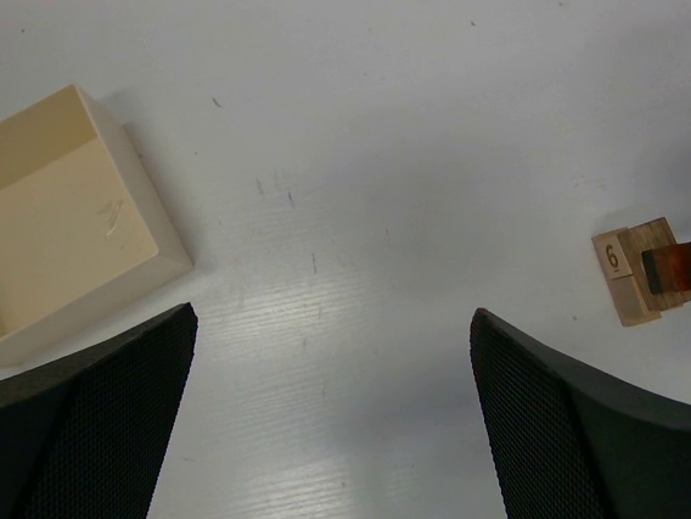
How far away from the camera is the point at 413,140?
1.328ft

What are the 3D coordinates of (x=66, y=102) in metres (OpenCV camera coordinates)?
(-0.211, -0.118, 0.357)

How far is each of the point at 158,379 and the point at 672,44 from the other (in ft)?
1.618

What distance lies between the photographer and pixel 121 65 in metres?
0.427

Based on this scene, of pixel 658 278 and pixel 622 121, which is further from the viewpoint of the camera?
pixel 622 121

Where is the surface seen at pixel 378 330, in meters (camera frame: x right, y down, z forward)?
(0.027, 0.057, 0.380)

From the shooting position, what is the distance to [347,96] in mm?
413

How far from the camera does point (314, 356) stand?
379 millimetres

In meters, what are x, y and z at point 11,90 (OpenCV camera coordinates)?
(-0.302, -0.152, 0.427)

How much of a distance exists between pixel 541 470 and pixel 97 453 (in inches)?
3.41

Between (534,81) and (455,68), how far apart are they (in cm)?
6.9

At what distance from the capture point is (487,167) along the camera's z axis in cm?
39.9

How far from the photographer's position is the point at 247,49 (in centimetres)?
42.4

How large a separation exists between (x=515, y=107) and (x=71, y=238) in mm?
394

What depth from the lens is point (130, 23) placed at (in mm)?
433

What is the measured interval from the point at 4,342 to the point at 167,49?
0.909 feet

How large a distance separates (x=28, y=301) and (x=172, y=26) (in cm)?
27.2

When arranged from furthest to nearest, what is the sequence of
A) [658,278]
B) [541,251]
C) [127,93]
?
[127,93] → [541,251] → [658,278]

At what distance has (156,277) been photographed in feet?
1.198

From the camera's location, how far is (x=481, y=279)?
0.384m

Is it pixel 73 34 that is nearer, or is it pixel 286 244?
pixel 286 244

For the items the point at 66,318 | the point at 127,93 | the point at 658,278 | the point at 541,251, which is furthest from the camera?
the point at 127,93
